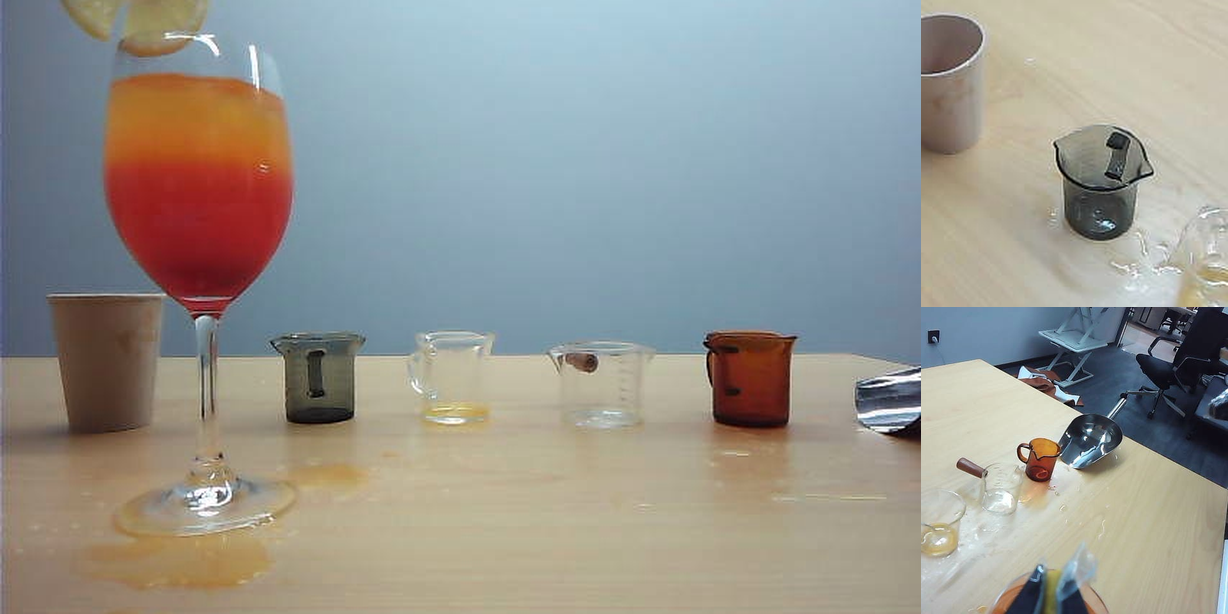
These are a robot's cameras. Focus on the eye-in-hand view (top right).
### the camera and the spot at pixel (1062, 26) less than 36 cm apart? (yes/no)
No.

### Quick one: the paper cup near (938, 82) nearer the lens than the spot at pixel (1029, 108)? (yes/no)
Yes.

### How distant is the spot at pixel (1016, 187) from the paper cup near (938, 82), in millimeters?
Somewhere around 102 mm.

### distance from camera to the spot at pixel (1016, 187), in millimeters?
It's about 497 mm away.

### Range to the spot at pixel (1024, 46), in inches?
Approximately 24.1 in.

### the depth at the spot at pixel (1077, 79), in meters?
Looks like 0.579 m.

